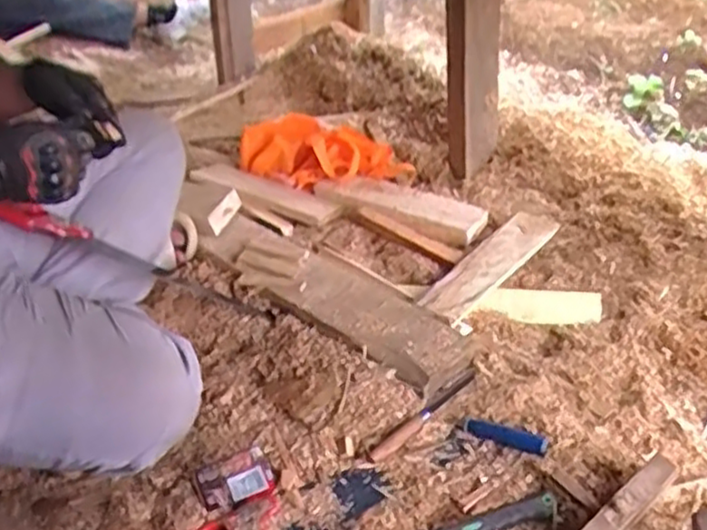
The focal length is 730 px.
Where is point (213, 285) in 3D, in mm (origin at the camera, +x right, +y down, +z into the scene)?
(-233, 34, 1209)

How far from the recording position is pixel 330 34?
168.9 cm

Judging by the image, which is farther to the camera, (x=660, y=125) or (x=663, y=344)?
(x=660, y=125)

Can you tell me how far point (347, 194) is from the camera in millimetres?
1428

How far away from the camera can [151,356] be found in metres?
0.811

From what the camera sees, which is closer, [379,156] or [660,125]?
[379,156]

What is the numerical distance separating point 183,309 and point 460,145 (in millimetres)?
602

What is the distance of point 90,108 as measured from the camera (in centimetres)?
90.9

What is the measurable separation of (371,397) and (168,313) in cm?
40.9

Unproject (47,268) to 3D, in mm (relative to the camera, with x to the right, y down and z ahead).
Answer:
(-456, 5, 1085)

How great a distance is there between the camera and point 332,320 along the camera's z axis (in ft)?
3.583

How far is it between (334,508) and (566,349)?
422mm

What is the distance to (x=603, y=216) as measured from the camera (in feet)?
4.249

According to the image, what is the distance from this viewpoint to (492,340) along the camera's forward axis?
1098 millimetres

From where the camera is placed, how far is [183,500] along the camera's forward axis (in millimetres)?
903

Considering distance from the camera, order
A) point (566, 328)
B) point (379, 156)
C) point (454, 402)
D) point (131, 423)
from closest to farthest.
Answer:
point (131, 423), point (454, 402), point (566, 328), point (379, 156)

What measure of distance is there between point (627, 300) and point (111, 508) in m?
0.807

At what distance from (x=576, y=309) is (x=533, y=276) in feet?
0.361

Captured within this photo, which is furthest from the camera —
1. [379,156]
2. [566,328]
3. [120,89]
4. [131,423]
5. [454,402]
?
[120,89]

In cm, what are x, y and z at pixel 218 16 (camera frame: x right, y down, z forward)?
(-30.2, -55.7, 163.4)

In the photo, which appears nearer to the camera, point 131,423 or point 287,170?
point 131,423

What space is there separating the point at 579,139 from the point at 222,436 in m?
0.899

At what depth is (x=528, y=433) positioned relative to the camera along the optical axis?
3.044 feet
